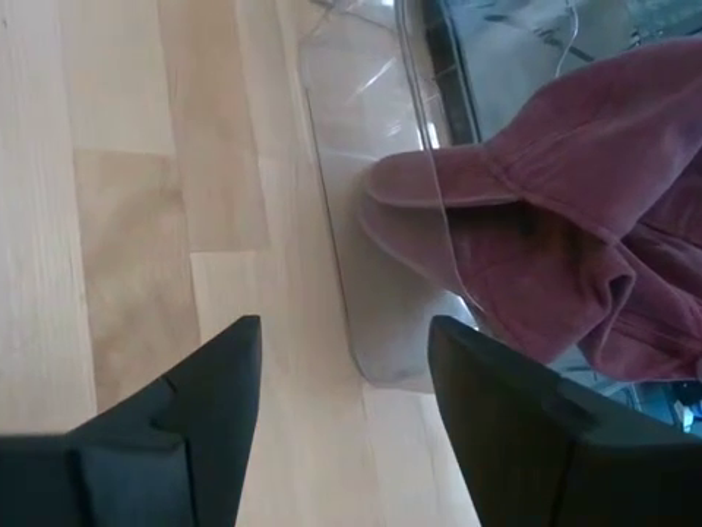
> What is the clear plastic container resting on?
The clear plastic container is resting on the light wooden surface.
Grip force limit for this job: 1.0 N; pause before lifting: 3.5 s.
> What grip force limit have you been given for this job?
1.0 N
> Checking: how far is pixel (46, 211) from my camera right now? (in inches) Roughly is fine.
7
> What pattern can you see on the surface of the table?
It has pale wooden strips joined side by side, with a faint grain.
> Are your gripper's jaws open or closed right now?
Open, with a gap between them
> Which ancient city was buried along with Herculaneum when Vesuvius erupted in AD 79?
Pompeii
